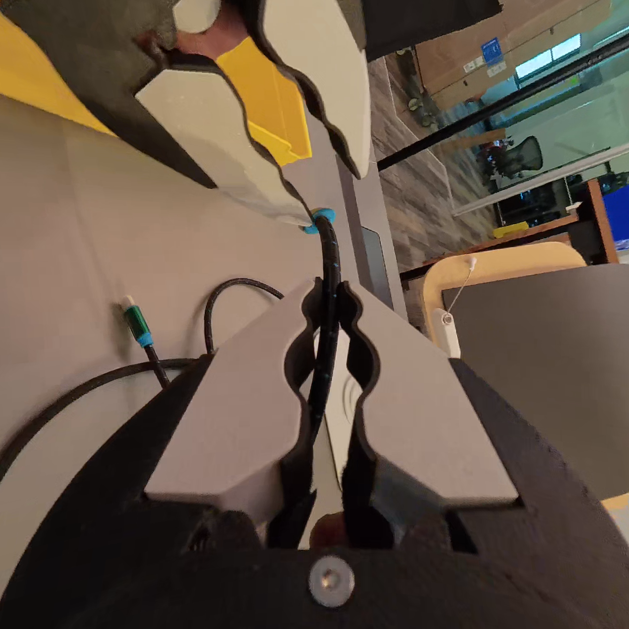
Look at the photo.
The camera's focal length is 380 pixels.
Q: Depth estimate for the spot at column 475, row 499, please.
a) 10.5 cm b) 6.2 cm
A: b) 6.2 cm
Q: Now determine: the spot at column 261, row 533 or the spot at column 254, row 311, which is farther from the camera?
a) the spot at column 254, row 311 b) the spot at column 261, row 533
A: a) the spot at column 254, row 311
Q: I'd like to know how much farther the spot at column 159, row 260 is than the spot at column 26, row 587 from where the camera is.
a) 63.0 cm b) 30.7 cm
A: b) 30.7 cm
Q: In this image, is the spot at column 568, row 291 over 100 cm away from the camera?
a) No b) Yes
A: a) No
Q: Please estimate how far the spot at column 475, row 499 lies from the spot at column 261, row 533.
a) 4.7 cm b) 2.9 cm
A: a) 4.7 cm
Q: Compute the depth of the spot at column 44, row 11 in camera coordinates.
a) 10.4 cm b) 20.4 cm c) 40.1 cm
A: a) 10.4 cm
